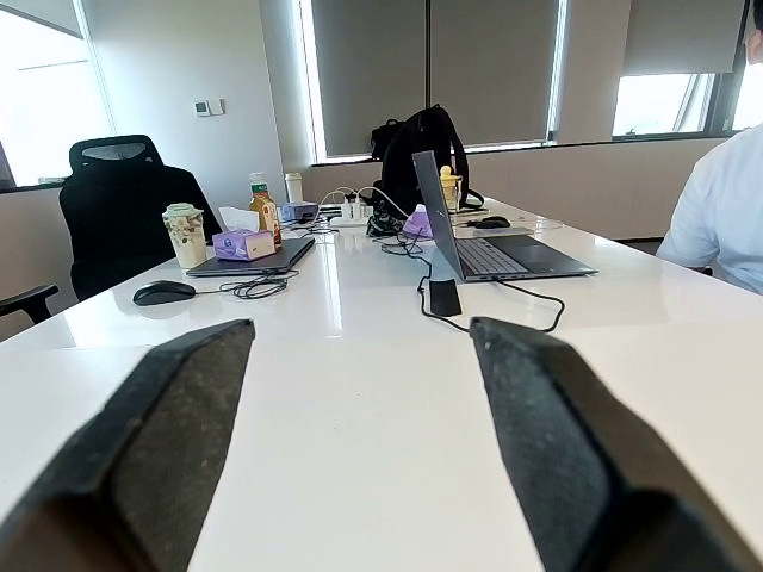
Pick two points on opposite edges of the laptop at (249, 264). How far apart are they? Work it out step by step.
Actual span ≈ 27.2 cm
Opposite edges: (204, 277), (309, 249)
Apparent span = sqrt((309 - 204)^2 + (277 - 249)^2) = 109 px
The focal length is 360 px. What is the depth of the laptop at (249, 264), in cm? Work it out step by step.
Depth = focal length * actual span / apparent span = 360 * 27.2 / 109 = 89.8 cm
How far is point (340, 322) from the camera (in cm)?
54.7
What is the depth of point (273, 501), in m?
0.26
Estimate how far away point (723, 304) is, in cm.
51.8
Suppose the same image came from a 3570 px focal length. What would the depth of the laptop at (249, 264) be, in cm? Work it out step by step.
Depth = focal length * actual span / apparent span = 3570 * 27.2 / 109 = 890.9 cm
